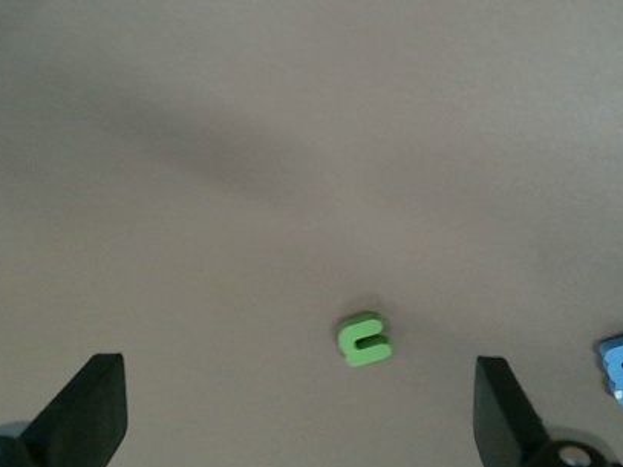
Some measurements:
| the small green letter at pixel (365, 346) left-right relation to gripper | Right. |
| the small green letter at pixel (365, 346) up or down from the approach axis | Down. |
